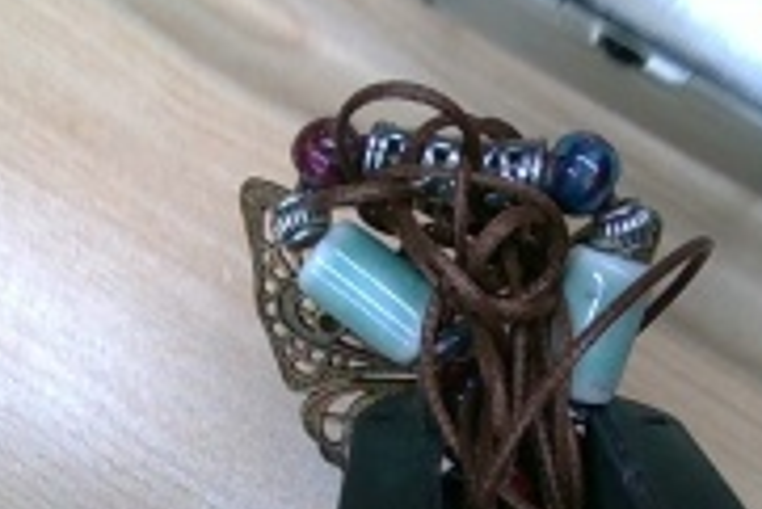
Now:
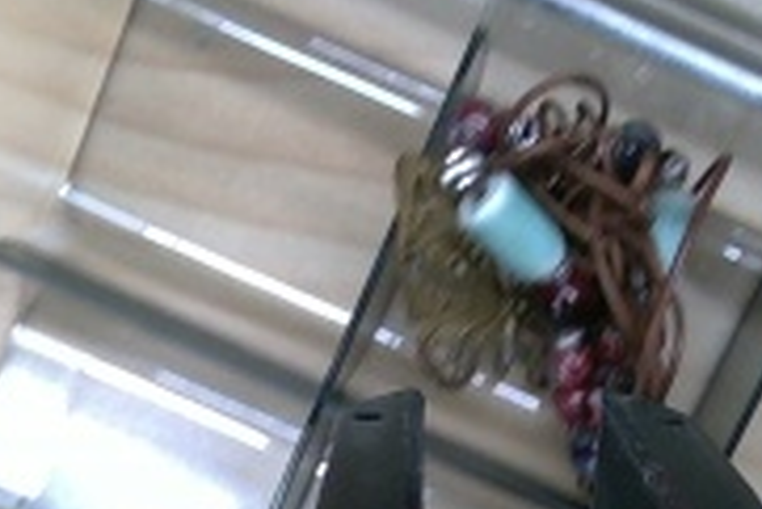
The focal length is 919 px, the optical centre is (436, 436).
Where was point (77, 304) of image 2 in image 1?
out of view
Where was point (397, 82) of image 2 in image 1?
out of view
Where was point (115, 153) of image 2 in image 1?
out of view
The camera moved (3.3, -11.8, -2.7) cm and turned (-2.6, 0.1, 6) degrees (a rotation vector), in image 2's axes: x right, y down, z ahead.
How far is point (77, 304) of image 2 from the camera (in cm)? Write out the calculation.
In image 1: out of view, so can't triangulate
Estimated depth ≈ 16.4 cm
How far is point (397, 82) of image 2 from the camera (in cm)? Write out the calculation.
In image 1: out of view, so can't triangulate
Estimated depth ≈ 15.5 cm
